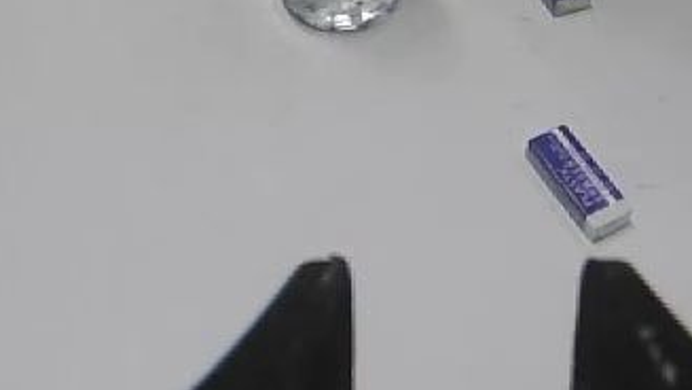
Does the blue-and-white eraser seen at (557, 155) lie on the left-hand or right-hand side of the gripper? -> Right
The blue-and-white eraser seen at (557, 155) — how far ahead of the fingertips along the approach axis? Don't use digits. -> Eleven inches
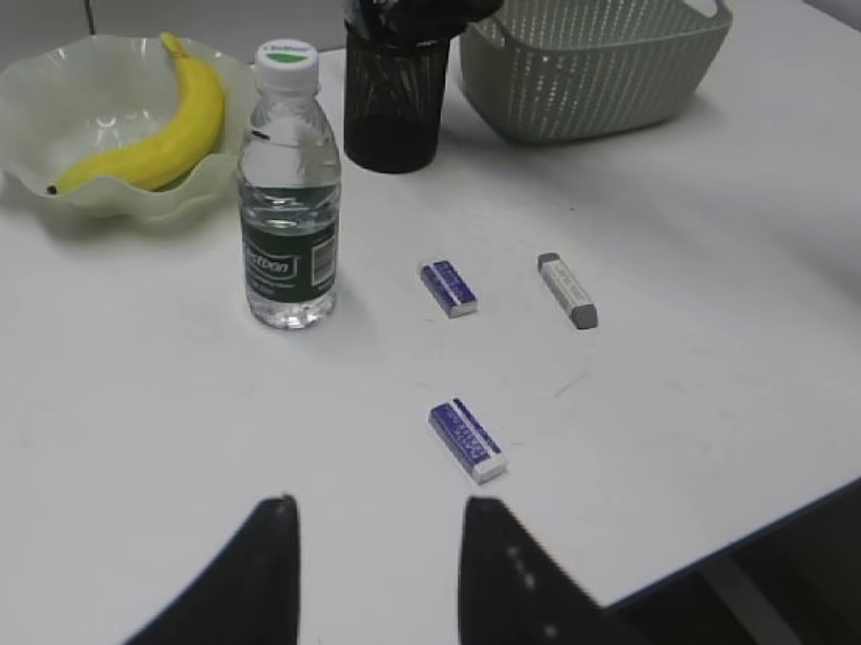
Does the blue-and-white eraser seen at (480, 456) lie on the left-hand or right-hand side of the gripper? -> Right
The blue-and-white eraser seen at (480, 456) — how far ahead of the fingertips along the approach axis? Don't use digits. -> Eleven inches
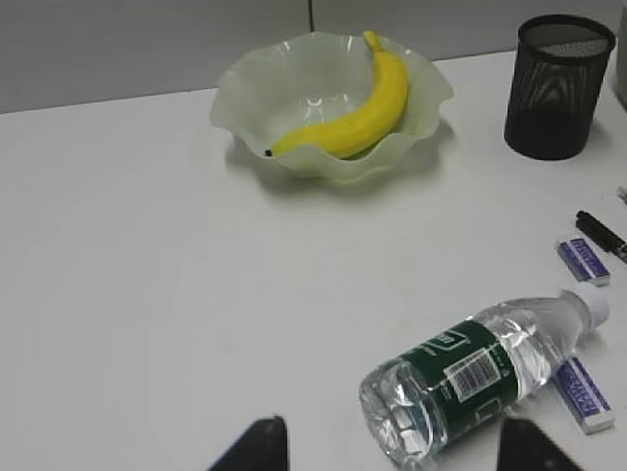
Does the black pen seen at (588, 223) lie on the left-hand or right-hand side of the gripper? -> Right
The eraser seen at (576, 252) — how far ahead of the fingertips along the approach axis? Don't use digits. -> Fifteen inches
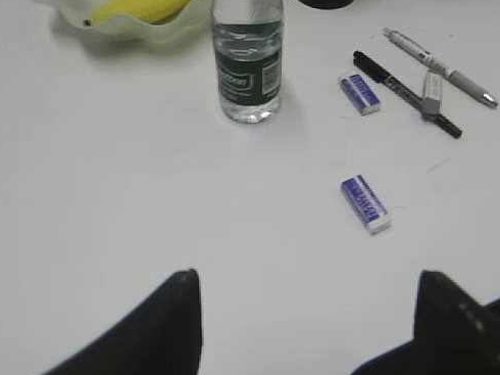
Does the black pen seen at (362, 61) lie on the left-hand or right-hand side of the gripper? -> Right
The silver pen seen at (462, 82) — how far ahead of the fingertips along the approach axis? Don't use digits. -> Sixteen inches
